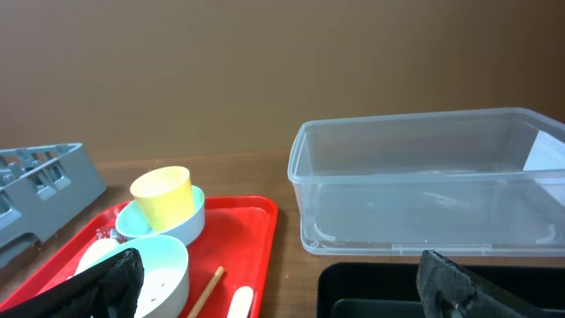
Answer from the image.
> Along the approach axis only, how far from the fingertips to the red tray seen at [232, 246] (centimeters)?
22.0 cm from the fingertips.
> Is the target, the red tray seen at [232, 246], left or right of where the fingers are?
Left, that's it.
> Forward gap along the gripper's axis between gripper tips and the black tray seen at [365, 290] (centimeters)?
The black tray seen at [365, 290]: 12.4 cm.
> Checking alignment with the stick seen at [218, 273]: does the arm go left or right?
Left, that's it.
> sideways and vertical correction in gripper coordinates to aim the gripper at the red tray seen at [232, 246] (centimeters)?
It's 6.3 cm left and 18.8 cm down.
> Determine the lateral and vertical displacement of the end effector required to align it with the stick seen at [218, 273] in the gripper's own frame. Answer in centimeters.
Move the gripper 7.1 cm left and 18.3 cm down.
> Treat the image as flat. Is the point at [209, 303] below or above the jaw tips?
The point at [209, 303] appears below the jaw tips in the image.
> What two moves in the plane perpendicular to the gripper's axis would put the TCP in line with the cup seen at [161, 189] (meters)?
The sideways and vertical offset from the gripper's axis to the cup seen at [161, 189] is 0.152 m left and 0.117 m down.
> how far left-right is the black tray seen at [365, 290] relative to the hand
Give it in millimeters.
Probably 81 mm right.
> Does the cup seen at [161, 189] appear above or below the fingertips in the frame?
In the frame, the cup seen at [161, 189] is above the fingertips.
